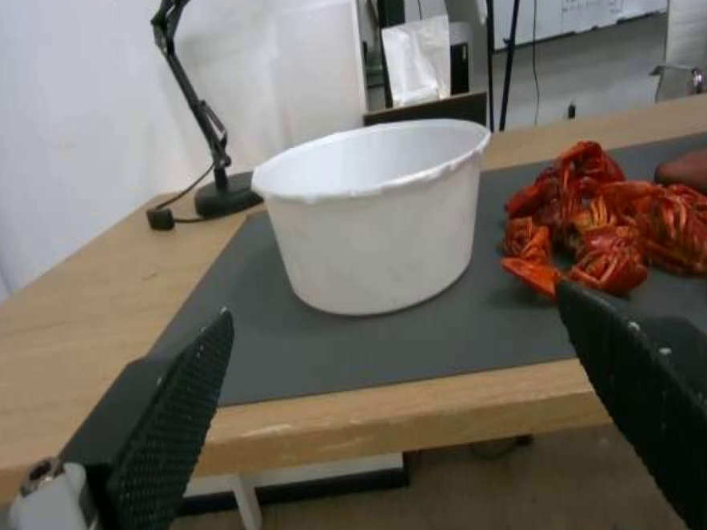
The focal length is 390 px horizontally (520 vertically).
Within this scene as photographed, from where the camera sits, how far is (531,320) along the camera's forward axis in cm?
30.7

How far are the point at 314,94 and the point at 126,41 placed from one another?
39.9cm

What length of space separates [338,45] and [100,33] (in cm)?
49.5

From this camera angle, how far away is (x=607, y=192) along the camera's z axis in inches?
14.42

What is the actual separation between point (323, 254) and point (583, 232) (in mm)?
233

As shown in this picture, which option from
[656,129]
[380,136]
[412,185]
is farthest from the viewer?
[656,129]

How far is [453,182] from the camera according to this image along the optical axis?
1.068ft

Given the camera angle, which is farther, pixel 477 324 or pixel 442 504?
pixel 442 504

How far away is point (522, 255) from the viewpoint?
0.347 meters

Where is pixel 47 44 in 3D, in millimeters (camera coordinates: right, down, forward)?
(-640, -346, 813)

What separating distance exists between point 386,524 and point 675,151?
3.286 feet

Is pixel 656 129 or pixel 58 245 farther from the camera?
pixel 58 245

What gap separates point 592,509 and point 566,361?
1.064 m

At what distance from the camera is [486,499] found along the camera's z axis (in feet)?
3.723

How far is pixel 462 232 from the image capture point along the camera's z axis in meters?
0.358

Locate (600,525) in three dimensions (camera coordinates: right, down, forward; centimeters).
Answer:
(67.6, 53.6, 103.7)

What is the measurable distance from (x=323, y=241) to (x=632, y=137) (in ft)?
1.957

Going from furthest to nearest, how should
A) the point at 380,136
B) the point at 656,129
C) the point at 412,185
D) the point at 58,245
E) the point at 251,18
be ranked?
the point at 58,245 → the point at 251,18 → the point at 656,129 → the point at 380,136 → the point at 412,185

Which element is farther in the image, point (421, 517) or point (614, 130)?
point (421, 517)

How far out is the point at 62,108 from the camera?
0.855m

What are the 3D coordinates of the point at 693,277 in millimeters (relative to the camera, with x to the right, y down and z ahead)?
(280, 8, 312)

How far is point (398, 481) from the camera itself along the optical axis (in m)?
1.191

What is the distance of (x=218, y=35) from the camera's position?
81.1 centimetres
